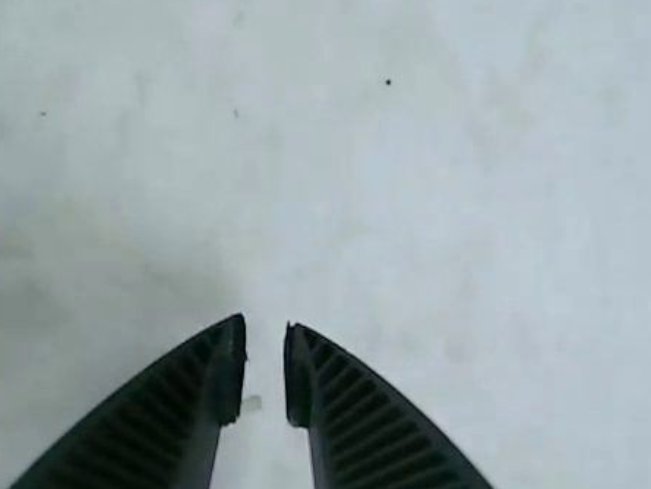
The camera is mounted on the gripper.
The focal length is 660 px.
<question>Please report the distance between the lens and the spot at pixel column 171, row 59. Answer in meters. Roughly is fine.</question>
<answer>approximately 0.15 m</answer>
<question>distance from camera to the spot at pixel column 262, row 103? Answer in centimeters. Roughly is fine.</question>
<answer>approximately 16 cm</answer>
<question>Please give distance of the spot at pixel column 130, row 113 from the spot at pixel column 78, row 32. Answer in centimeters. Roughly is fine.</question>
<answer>approximately 2 cm</answer>
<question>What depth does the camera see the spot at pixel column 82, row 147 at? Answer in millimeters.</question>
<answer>approximately 149 mm</answer>
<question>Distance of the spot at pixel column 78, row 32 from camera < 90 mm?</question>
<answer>no</answer>
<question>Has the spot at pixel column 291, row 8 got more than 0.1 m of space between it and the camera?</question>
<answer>yes</answer>
